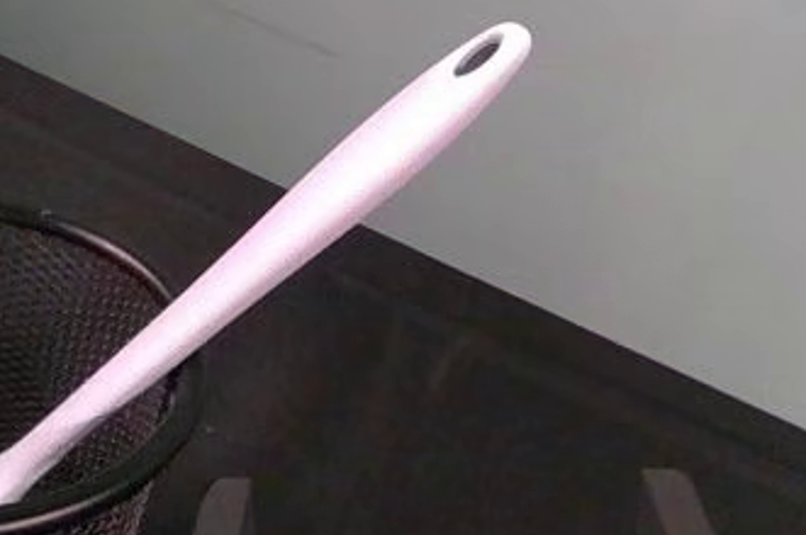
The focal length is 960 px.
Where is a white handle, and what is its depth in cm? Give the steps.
Pixel: (385, 151)
Edge pixels: (18, 466), (527, 30)
Apparent size = sqrt((527 - 18)^2 + (466 - 30)^2) = 670 px
Real size ≈ 12.1 cm
Depth = focal length * real size / apparent size = 960 * 12.1 / 670 = 17.3 cm
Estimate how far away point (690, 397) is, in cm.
40.1
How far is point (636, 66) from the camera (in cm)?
68.8
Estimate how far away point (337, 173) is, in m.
0.18
